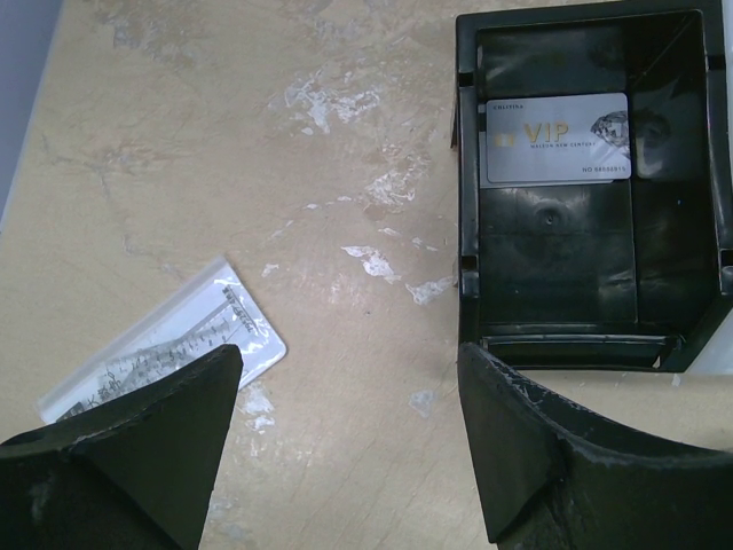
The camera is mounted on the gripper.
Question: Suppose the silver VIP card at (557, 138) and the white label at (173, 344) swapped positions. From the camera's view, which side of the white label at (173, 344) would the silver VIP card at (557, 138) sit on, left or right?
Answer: Left

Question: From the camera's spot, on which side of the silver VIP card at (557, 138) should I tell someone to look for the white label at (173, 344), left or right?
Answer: Left

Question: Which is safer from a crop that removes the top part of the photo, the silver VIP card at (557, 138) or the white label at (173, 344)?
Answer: The white label

